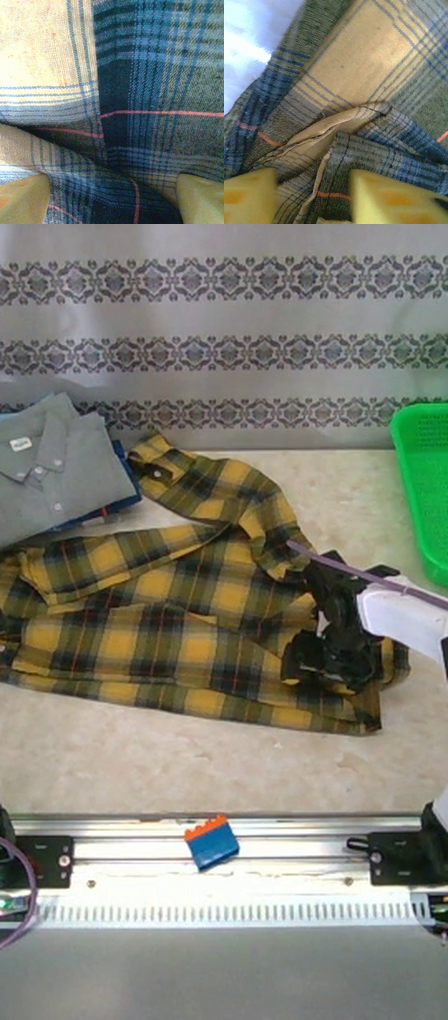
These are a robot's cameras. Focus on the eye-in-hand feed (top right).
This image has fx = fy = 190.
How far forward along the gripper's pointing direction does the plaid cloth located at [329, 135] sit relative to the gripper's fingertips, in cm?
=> ~0.7 centimeters.
